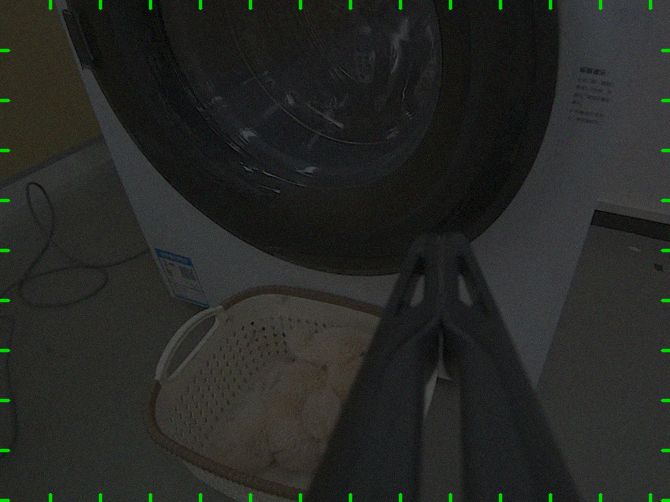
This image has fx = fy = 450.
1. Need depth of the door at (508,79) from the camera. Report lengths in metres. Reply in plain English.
About 0.317 meters.
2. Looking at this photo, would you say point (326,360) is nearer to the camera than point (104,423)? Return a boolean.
True
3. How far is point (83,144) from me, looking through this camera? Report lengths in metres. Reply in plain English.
It's about 1.260 meters away.
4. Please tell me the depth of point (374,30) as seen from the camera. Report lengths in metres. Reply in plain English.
0.423 meters from the camera.
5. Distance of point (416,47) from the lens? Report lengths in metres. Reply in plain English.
That's 0.406 meters.
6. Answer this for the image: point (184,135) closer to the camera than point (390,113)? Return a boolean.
False
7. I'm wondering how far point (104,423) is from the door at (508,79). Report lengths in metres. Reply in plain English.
Somewhere around 0.698 meters.
